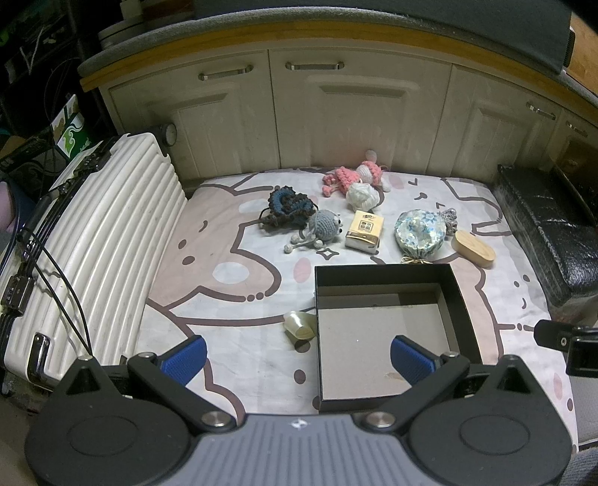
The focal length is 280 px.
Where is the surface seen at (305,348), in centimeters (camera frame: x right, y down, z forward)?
(1.1, 10.0, 36.4)

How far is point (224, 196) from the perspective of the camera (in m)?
0.568

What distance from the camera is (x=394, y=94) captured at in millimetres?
438

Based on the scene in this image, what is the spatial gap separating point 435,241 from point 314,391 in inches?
11.71

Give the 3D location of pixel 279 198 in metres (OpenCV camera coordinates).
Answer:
(-0.032, -0.132, 0.482)

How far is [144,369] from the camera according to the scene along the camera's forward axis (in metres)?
0.080

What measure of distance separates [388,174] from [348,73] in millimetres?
247

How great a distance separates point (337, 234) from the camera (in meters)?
0.466

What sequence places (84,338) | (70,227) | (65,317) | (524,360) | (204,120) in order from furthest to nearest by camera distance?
(204,120) → (524,360) → (70,227) → (84,338) → (65,317)

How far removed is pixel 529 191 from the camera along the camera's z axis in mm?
452

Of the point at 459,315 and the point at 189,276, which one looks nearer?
the point at 459,315

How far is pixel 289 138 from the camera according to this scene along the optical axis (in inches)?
21.29

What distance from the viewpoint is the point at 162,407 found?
60 millimetres

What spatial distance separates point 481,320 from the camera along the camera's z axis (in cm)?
36.8

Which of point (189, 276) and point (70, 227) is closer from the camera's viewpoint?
point (70, 227)

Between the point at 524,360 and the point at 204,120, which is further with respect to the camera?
the point at 204,120

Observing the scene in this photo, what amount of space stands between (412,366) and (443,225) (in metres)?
0.390

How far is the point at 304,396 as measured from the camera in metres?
0.323

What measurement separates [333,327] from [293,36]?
0.467 meters

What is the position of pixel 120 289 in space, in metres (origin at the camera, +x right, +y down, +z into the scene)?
(-0.274, 0.026, 0.368)

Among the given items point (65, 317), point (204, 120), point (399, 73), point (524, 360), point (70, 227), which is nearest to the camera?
point (65, 317)

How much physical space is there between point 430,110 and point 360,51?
19.1cm

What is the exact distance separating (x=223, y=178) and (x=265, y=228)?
0.201m
